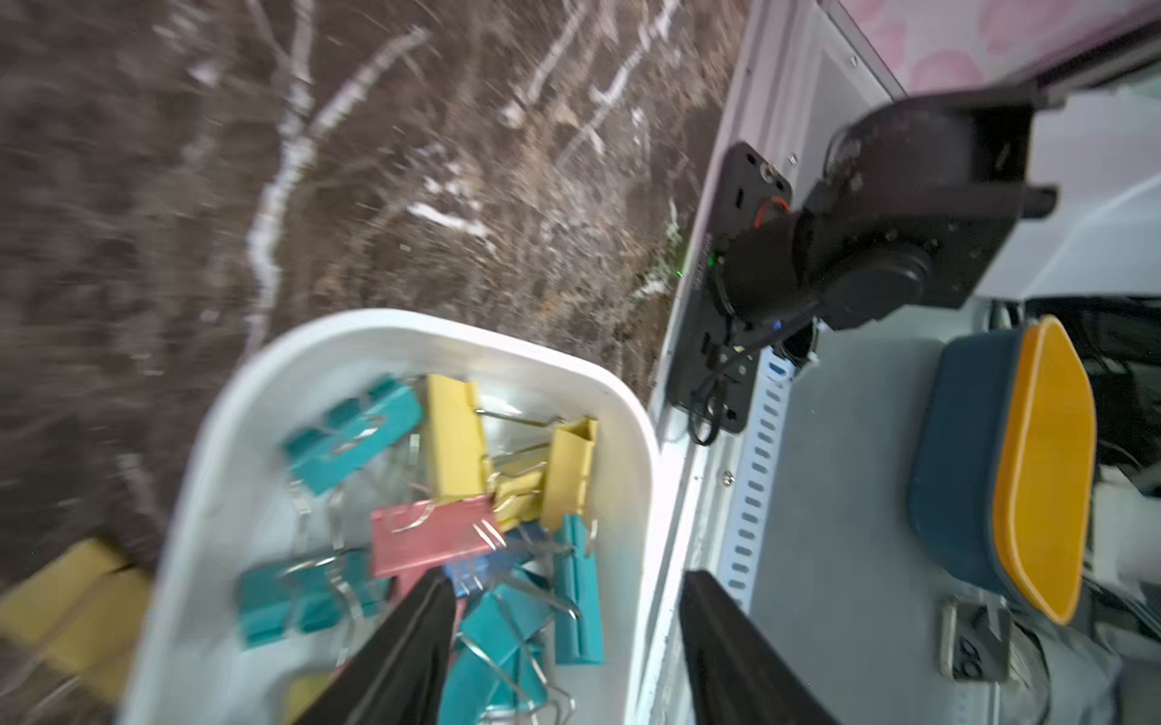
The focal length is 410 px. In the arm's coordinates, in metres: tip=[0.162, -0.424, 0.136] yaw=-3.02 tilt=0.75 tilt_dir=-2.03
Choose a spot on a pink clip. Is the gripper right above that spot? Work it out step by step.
Pink clip: at (457, 532)
Going straight down, the gripper lands at: (471, 514)
Offset right in the image ≈ -0.007 m
Offset up in the image ≈ -0.005 m
Image right, in the arm's axes = (cos(yaw), sin(yaw)) = (cos(-3.02), sin(-3.02)) = (-0.993, -0.121)
Image up, in the arm's axes = (-sin(yaw), cos(yaw)) = (0.121, -0.993)
Move = offset right × image right + offset up × image up = -0.007 × (-0.993, -0.121) + (-0.005) × (0.121, -0.993) = (0.006, 0.006) m
New position = tip + move = (0.162, -0.424) + (0.006, 0.006) = (0.168, -0.418) m
Length of the move = √(0.006² + 0.006²) = 0.008 m
Lined up (within 0.02 m)? 0.008 < 0.02, so yes
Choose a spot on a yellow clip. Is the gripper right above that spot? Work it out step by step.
Yellow clip: at (574, 439)
Going straight down, the gripper lands at: (471, 514)
Offset right in the image ≈ 0.047 m
Offset up in the image ≈ 0.030 m
Image right, in the arm's axes = (cos(yaw), sin(yaw)) = (cos(-3.02), sin(-3.02)) = (-0.993, -0.121)
Image up, in the arm's axes = (-sin(yaw), cos(yaw)) = (0.121, -0.993)
Move = offset right × image right + offset up × image up = 0.047 × (-0.993, -0.121) + 0.030 × (0.121, -0.993) = (-0.043, -0.035) m
New position = tip + move = (0.162, -0.424) + (-0.043, -0.035) = (0.119, -0.459) m
Length of the move = √((-0.043)² + (-0.035)²) = 0.055 m
Lined up (within 0.02 m)? 0.055 ≥ 0.02, so no
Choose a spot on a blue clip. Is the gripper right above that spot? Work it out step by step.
Blue clip: at (272, 590)
Going straight down, the gripper lands at: (471, 514)
Offset right in the image ≈ -0.071 m
Offset up in the image ≈ -0.022 m
Image right, in the arm's axes = (cos(yaw), sin(yaw)) = (cos(-3.02), sin(-3.02)) = (-0.993, -0.121)
Image up, in the arm's axes = (-sin(yaw), cos(yaw)) = (0.121, -0.993)
Move = offset right × image right + offset up × image up = -0.071 × (-0.993, -0.121) + (-0.022) × (0.121, -0.993) = (0.068, 0.030) m
New position = tip + move = (0.162, -0.424) + (0.068, 0.030) = (0.230, -0.394) m
Length of the move = √(0.068² + 0.030²) = 0.074 m
Lined up (within 0.02 m)? 0.074 ≥ 0.02, so no
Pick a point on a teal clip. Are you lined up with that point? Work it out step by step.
Teal clip: at (369, 421)
Going straight down, the gripper lands at: (471, 514)
Offset right in the image ≈ -0.042 m
Offset up in the image ≈ 0.037 m
Image right, in the arm's axes = (cos(yaw), sin(yaw)) = (cos(-3.02), sin(-3.02)) = (-0.993, -0.121)
Image up, in the arm's axes = (-sin(yaw), cos(yaw)) = (0.121, -0.993)
Move = offset right × image right + offset up × image up = -0.042 × (-0.993, -0.121) + 0.037 × (0.121, -0.993) = (0.046, -0.032) m
New position = tip + move = (0.162, -0.424) + (0.046, -0.032) = (0.208, -0.456) m
Length of the move = √(0.046² + (-0.032)²) = 0.056 m
Lined up (within 0.02 m)? 0.056 ≥ 0.02, so no
